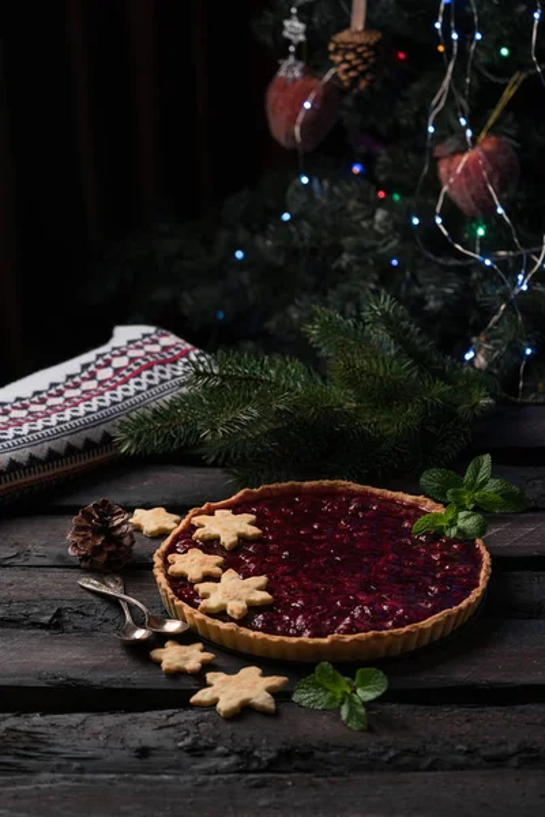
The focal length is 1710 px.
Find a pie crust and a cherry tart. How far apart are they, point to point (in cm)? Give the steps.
Pie crust: at (337, 640), depth ≈ 123.1 cm
Cherry tart: at (318, 573), depth ≈ 133.7 cm
Offset across the image ≈ 3.9 cm
Depth offset = 133.7 − 123.1 = 10.6 cm
Total distance = √(offset across the image² + depth offset²) = √(3.9² + 10.6²) = 11.3 cm
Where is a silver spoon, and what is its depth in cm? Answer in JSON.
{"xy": [150, 617], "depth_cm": 130.4}
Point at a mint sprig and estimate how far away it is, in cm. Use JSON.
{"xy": [468, 500], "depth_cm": 144.3}
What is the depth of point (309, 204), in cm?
208.9
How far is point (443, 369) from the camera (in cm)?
164.8
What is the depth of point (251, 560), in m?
1.357
